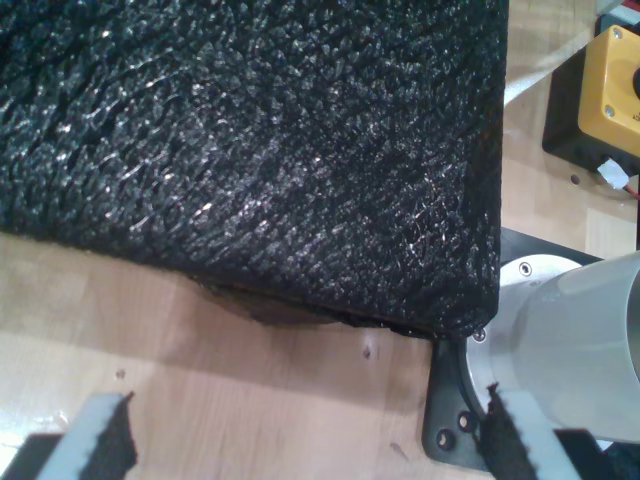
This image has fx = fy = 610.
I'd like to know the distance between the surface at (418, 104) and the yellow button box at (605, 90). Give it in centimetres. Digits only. 15.6
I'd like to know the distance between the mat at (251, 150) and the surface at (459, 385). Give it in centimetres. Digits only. 19.4
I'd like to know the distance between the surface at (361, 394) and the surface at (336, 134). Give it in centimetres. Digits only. 15.5
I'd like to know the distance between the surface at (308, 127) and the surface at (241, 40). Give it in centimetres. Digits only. 4.6
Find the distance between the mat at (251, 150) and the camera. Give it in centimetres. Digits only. 24.7
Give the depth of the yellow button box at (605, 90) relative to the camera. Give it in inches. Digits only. 14.6
